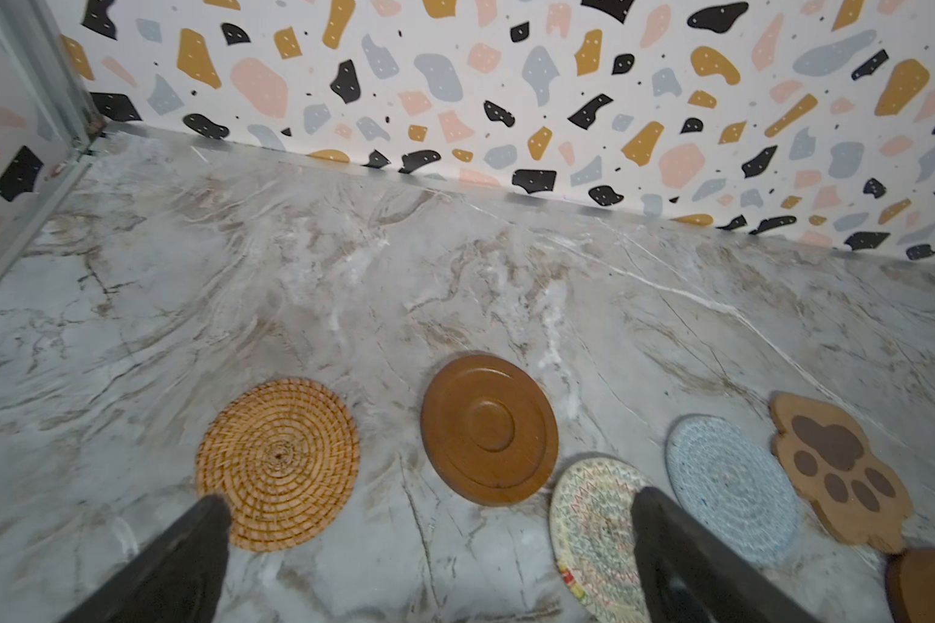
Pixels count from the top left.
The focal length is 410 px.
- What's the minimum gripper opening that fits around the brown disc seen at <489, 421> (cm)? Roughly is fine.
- about 11cm
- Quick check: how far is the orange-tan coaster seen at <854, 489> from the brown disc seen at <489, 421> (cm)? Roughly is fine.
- about 33cm
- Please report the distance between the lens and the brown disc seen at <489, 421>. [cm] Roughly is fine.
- about 32cm
